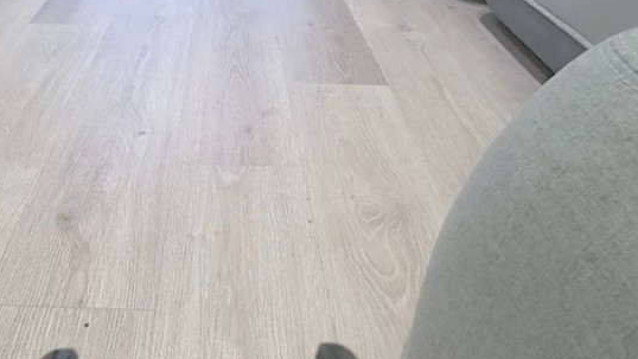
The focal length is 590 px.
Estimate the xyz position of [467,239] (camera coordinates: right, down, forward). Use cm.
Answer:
(7.8, 3.4, 33.9)

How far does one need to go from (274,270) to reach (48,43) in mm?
842

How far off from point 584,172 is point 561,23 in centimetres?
94.5

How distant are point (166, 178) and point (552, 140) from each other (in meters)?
0.601

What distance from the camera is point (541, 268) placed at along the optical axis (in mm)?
266

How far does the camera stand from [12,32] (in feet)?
4.056

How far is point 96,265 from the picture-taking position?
63.5 centimetres

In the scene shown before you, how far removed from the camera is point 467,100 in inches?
44.12

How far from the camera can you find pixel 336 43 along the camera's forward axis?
1327 millimetres

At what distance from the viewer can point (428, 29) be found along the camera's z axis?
4.718 ft

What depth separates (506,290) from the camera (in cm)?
28.6

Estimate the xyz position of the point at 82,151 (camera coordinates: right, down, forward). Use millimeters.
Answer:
(-350, -46, 850)

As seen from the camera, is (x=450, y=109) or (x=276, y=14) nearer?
(x=450, y=109)

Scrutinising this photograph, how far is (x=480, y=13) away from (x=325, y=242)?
1004 mm

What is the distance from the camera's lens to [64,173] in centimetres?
79.2

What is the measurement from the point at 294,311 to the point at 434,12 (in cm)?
110.3

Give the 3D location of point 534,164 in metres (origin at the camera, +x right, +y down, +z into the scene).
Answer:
(0.096, -0.005, 0.300)

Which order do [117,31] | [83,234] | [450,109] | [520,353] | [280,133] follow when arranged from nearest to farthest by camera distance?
1. [520,353]
2. [83,234]
3. [280,133]
4. [450,109]
5. [117,31]

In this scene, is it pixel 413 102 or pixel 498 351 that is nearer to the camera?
pixel 498 351

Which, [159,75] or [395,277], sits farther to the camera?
[159,75]

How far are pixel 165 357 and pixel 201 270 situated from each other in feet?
0.448

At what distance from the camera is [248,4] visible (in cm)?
150.8

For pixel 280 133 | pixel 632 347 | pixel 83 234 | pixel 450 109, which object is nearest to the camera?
pixel 632 347
